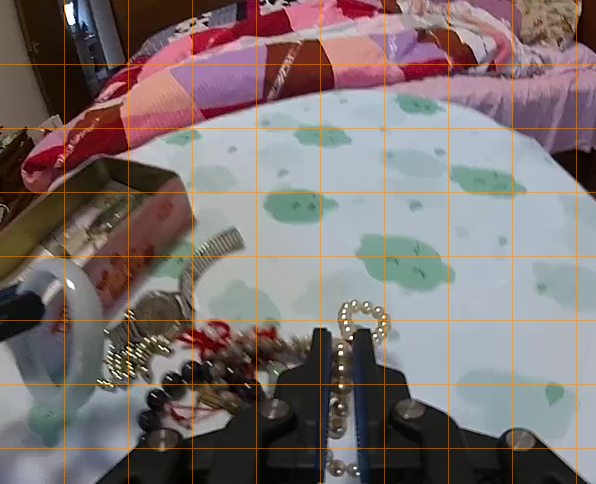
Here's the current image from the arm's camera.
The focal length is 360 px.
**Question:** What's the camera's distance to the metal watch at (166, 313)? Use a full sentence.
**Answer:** Looking through the camera, the metal watch at (166, 313) is about 22.2 cm away.

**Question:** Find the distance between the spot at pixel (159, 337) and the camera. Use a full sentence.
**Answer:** The z-distance from the camera to the spot at pixel (159, 337) is 21.9 cm.

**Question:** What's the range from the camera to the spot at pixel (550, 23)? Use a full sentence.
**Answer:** The picture puts the spot at pixel (550, 23) at a depth of 93.0 cm.

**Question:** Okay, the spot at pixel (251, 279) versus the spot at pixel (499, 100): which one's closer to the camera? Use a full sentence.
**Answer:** When the spot at pixel (251, 279) and the spot at pixel (499, 100) are compared by distance to the camera, the closer is the spot at pixel (251, 279).

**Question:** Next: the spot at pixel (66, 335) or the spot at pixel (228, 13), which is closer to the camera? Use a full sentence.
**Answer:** In the comparison between the spot at pixel (66, 335) and the spot at pixel (228, 13), the closer to the camera is the spot at pixel (66, 335).

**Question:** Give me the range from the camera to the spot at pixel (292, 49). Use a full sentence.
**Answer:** In camera coordinates, the spot at pixel (292, 49) has a depth of 87.0 cm.

